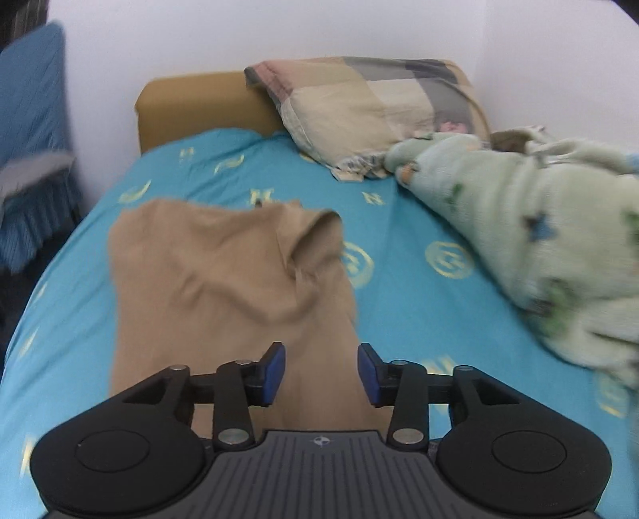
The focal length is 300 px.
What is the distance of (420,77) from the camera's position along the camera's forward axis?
0.67 metres

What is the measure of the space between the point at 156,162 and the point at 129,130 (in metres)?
0.39

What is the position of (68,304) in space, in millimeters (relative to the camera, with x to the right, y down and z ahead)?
(-288, 31, 245)

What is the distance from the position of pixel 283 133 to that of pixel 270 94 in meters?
0.12

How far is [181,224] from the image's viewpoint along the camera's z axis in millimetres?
293

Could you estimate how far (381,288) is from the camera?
0.33 meters

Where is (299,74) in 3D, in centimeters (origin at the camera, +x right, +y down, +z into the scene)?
(-5.3, -47.7, 58.4)

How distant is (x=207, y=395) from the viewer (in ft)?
0.30

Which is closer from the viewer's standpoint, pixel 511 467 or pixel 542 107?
pixel 511 467

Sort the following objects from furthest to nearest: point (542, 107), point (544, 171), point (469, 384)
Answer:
point (542, 107) → point (544, 171) → point (469, 384)

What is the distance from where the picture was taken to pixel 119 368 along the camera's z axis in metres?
0.20

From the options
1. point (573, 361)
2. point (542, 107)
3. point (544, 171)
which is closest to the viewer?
point (573, 361)

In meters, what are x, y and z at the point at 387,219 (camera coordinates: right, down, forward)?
(0.103, -0.090, 0.460)

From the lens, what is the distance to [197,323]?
0.24 metres

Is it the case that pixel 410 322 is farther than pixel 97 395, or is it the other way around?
pixel 410 322

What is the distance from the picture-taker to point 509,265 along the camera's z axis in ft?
1.11

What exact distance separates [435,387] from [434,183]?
45.3 centimetres

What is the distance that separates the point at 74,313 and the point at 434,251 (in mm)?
495

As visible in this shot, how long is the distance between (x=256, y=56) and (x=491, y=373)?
935mm

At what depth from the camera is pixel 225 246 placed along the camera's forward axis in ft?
1.02

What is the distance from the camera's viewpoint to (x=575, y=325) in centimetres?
26.4

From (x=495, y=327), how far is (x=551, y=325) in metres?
0.07

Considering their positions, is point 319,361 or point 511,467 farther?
point 319,361
